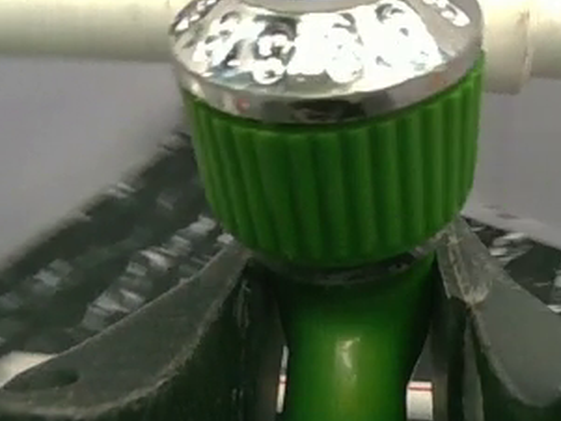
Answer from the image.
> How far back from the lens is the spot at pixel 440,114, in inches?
The camera is 3.5 inches from the spot at pixel 440,114.
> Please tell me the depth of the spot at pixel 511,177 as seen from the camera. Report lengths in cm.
71.0 centimeters from the camera.
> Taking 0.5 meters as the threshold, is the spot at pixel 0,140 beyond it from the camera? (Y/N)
Y
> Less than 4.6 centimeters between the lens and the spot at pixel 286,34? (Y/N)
N
